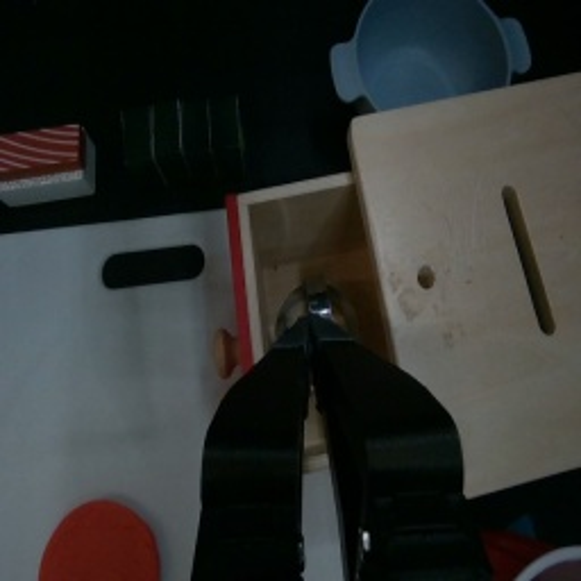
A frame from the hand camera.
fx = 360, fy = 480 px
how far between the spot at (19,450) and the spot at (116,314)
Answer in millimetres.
98 millimetres

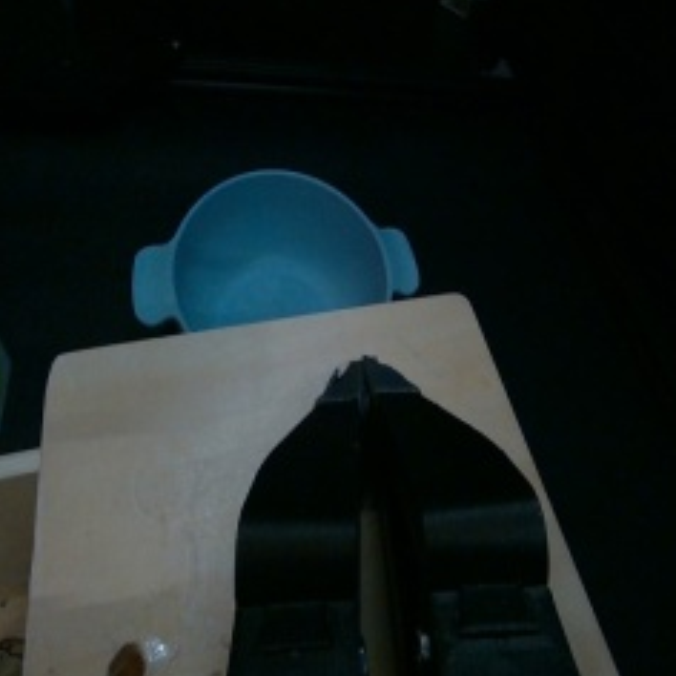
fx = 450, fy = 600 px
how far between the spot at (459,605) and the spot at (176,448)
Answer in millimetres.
89 millimetres

